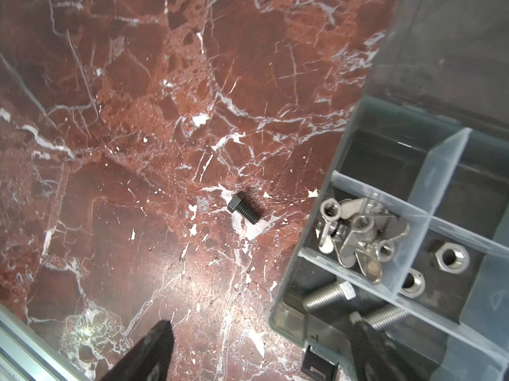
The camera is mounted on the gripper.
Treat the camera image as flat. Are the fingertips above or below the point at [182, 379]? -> above
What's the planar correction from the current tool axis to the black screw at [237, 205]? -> 26 mm left; 20 mm down
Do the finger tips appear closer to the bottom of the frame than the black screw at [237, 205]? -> yes
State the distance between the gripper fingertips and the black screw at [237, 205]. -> 148 mm
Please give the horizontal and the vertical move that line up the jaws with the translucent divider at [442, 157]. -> 140 mm right; 38 mm up
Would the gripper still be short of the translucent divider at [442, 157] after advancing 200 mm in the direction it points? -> no
